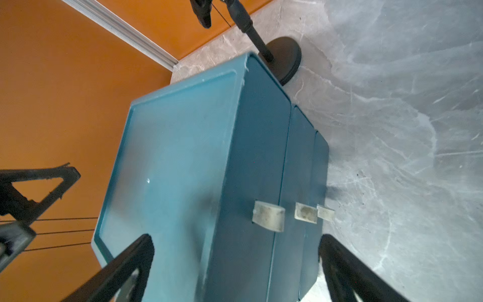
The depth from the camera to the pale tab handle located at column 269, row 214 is 10.3 cm.
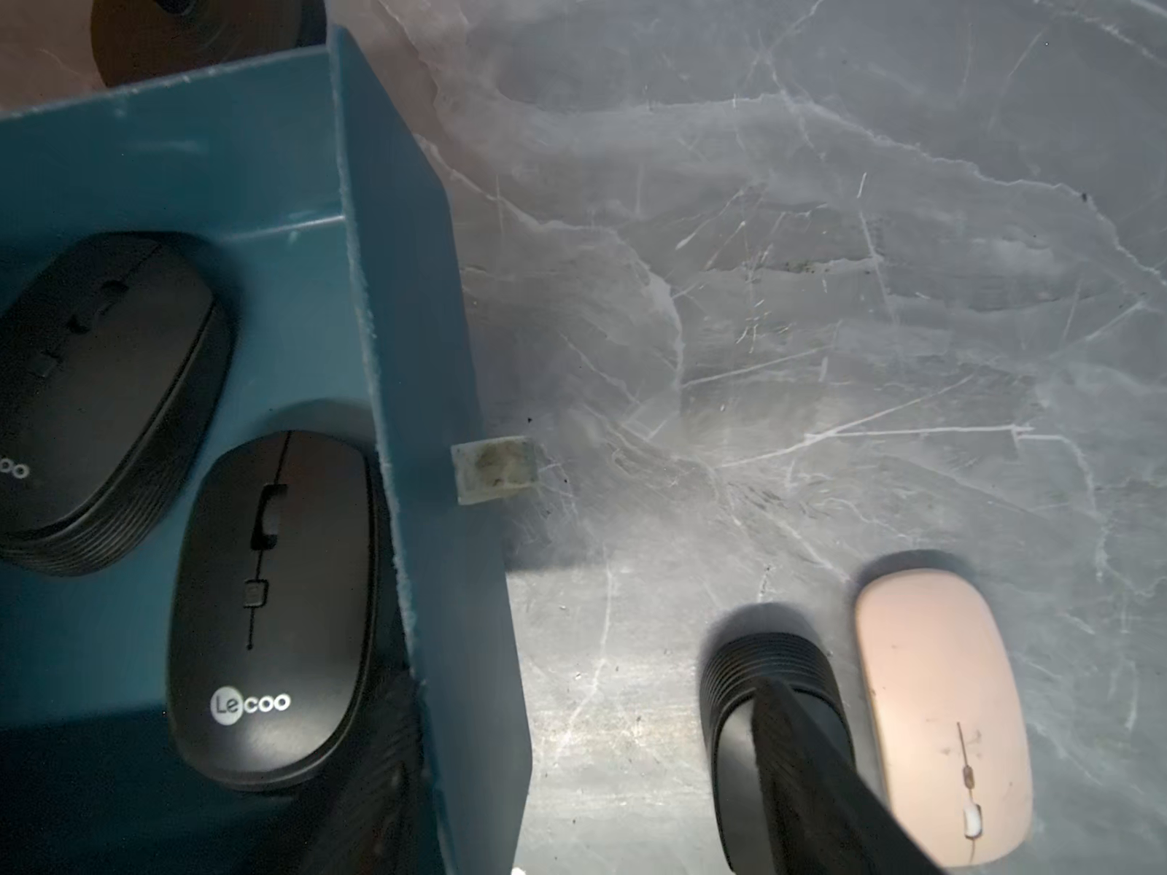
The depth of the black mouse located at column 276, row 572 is 13.1 cm.
